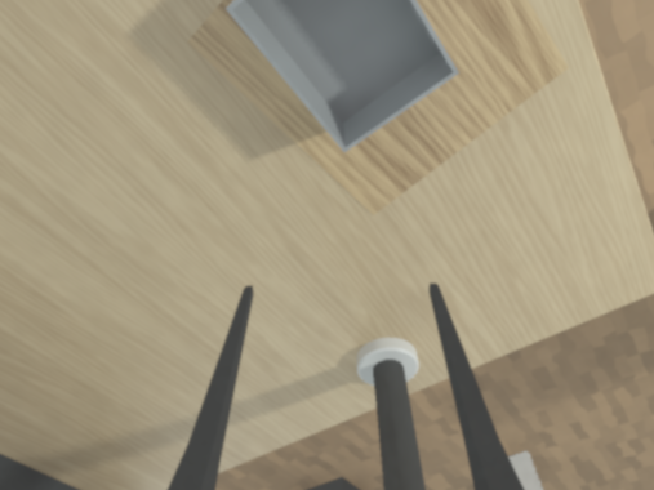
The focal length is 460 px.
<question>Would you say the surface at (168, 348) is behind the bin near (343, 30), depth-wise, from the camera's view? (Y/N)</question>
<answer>Y</answer>
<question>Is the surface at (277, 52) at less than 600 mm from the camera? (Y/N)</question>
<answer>Y</answer>
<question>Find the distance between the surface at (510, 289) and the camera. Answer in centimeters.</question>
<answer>Estimated at 60.2 cm.</answer>
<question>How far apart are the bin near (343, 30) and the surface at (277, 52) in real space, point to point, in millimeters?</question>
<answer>My estimate is 65 mm.</answer>
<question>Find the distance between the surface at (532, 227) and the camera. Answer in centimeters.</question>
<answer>Close to 54.1 cm.</answer>
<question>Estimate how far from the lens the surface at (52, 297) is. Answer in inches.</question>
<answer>That's 23.7 in.</answer>
